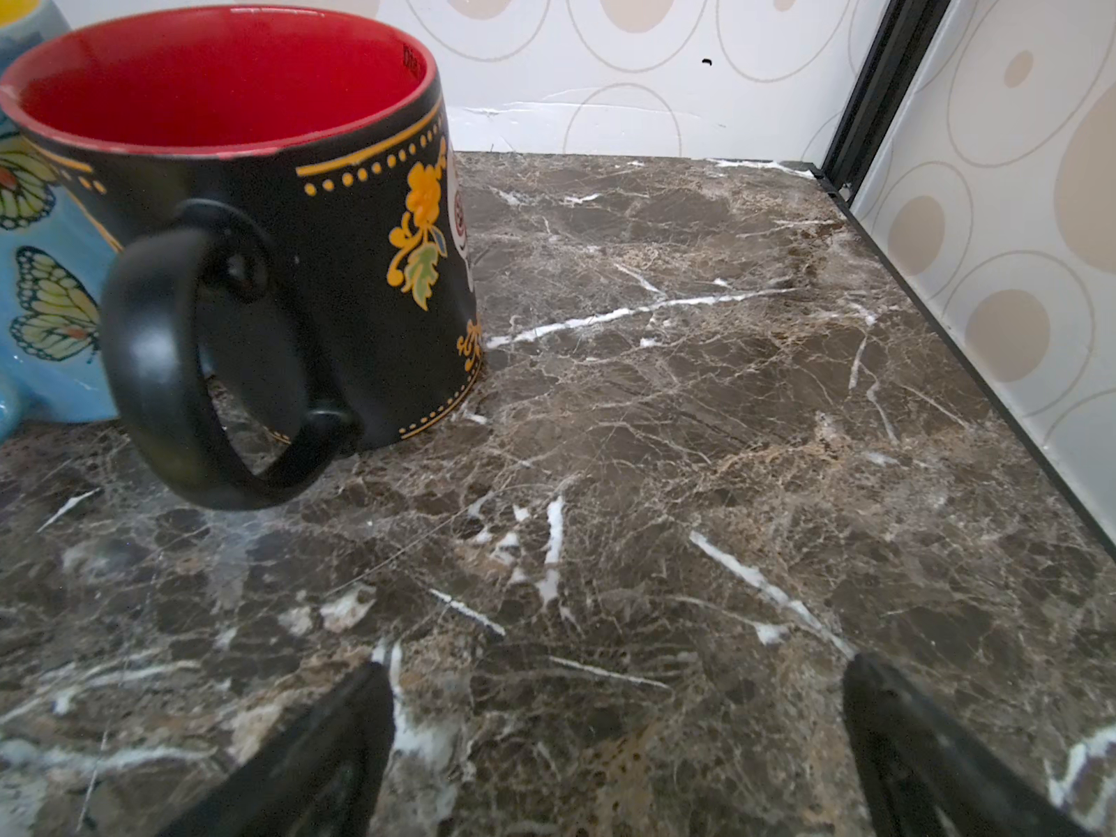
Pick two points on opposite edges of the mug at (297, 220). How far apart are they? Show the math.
Real size: about 9.5 cm
Edge pixels: (102, 295), (453, 161)
Size in pixels = sqrt((453 - 102)^2 + (295 - 161)^2) = 376 px
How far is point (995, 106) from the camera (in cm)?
31.4
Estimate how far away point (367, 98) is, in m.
0.17
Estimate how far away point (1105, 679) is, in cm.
16.8
